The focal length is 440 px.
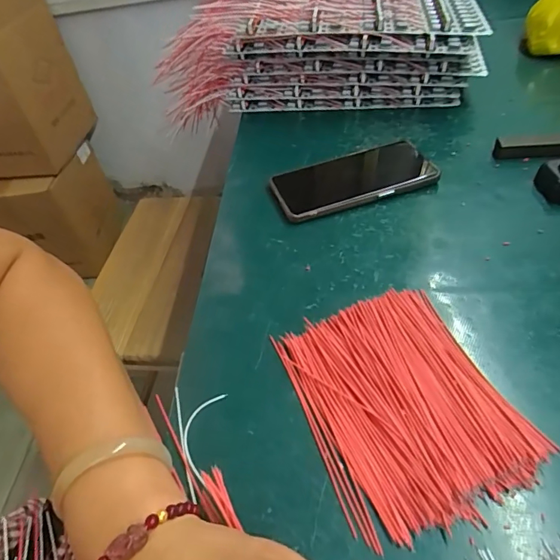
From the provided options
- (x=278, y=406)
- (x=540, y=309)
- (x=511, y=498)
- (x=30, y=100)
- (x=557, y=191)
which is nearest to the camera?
(x=511, y=498)

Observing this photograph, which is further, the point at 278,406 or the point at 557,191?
the point at 557,191

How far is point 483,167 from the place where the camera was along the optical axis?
0.472 m

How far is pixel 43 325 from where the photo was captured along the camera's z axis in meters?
0.277

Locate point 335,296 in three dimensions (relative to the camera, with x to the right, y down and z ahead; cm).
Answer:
(4.6, 1.4, 36.7)

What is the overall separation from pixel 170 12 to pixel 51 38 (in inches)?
13.00

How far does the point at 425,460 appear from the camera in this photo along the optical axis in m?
0.260

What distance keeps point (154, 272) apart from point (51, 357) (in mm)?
488

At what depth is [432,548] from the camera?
0.238 metres

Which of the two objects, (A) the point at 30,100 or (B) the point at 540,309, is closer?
(B) the point at 540,309

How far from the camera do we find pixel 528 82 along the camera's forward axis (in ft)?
2.148

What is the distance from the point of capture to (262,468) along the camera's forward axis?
272 millimetres

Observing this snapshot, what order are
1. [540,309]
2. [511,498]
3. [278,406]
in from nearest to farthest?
[511,498] → [278,406] → [540,309]

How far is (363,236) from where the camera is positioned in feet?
1.363

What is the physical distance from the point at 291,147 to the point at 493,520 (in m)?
0.423

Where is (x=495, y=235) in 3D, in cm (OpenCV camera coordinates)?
(19.2, -4.0, 39.7)

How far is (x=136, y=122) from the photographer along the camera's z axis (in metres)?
1.465

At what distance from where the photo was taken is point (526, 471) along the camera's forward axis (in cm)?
25.5

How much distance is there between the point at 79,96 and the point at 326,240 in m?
1.118

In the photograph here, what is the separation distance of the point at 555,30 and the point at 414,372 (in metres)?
0.552

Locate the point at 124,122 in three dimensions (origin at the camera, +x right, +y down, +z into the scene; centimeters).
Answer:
(-51.4, -52.2, 147.1)

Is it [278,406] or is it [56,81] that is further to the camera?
[56,81]

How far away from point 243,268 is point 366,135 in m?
0.257
